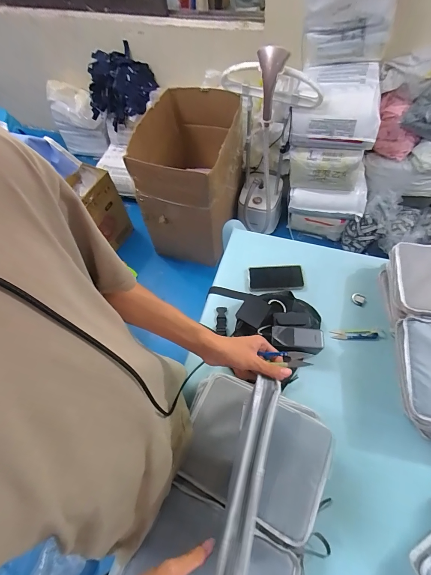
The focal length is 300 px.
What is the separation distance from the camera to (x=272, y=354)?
1.668 ft

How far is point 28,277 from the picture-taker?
0.244 m

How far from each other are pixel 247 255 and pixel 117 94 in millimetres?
1453

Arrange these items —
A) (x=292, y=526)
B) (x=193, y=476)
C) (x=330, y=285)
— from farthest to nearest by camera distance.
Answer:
(x=330, y=285), (x=193, y=476), (x=292, y=526)

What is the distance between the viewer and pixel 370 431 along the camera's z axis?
0.700 meters

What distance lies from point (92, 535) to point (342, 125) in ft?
5.002

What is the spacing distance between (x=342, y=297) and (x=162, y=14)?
176.2 cm

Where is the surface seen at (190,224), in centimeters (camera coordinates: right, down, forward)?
(-12.9, -32.0, 150.1)

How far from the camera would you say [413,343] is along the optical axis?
665mm

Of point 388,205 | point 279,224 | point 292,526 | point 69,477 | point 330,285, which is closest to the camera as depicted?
point 69,477

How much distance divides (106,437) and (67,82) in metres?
2.246

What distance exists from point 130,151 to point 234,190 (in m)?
0.545

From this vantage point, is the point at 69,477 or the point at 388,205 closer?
the point at 69,477

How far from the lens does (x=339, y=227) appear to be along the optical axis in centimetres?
169.5

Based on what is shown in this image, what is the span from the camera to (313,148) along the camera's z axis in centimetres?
138.6

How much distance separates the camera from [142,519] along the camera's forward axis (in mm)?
515

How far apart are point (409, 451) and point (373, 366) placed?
0.638 ft

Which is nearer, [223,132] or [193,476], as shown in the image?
[193,476]

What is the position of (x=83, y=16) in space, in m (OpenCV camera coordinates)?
(-0.732, -1.501, 1.640)

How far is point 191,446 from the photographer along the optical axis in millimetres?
625

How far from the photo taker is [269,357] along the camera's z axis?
0.509 meters

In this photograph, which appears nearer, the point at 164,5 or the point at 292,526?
the point at 292,526

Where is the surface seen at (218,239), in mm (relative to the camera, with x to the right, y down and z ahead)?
(15, -253, 1555)
